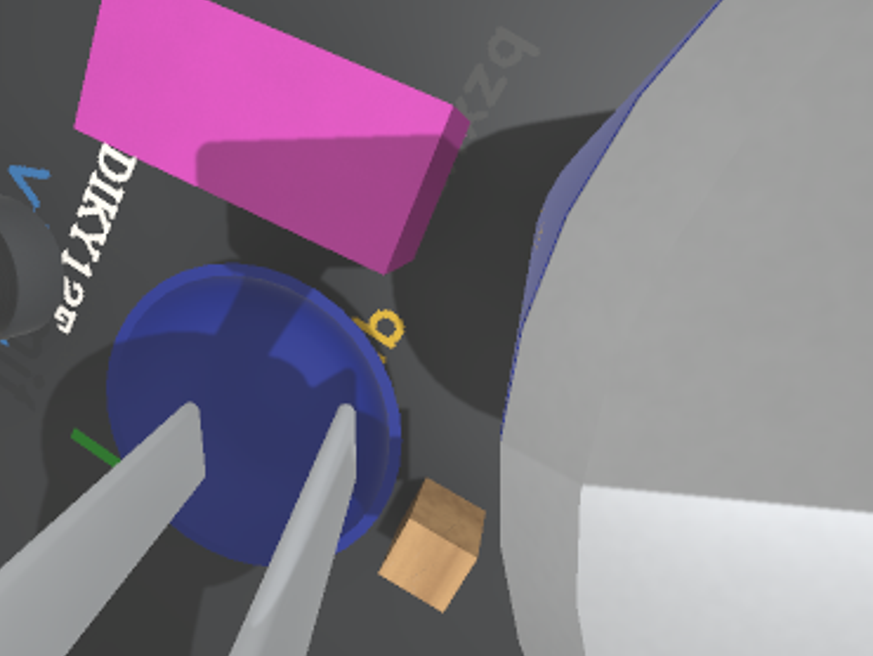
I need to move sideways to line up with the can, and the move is five centimetres right.
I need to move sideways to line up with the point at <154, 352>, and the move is four centimetres left.
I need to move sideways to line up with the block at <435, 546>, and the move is four centimetres right.
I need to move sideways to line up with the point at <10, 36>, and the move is nine centimetres left.
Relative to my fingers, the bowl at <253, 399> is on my left.
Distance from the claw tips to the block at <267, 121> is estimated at seven centimetres.
